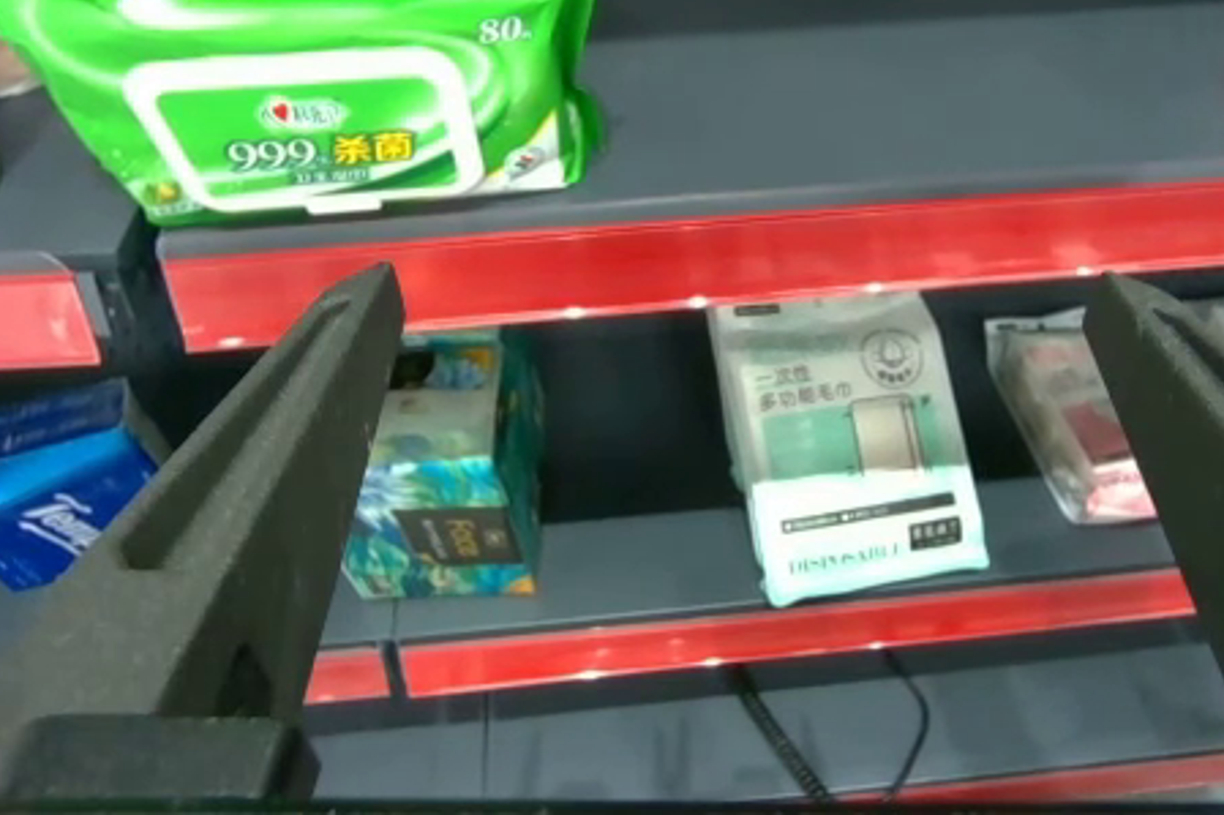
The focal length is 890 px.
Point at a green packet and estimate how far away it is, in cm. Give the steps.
Pixel: (312, 66)
Opposite edges: (48, 82), (584, 43)
Size in the image = sqrt((584 - 48)^2 + (82 - 43)^2) = 537 px
Physical size ≈ 18.9 cm
Depth = focal length * physical size / size in the image = 890 * 18.9 / 537 = 31.3 cm
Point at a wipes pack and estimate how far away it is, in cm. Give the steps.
Pixel: (843, 432)
Opposite edges: (735, 460), (957, 418)
Size in the image = sqrt((957 - 735)^2 + (460 - 418)^2) = 226 px
Physical size ≈ 17.9 cm
Depth = focal length * physical size / size in the image = 890 * 17.9 / 226 = 70.5 cm
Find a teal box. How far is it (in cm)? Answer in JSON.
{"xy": [445, 527], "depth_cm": 62.1}
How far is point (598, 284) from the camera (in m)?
0.378
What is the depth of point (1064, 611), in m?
0.709
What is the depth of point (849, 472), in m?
0.685
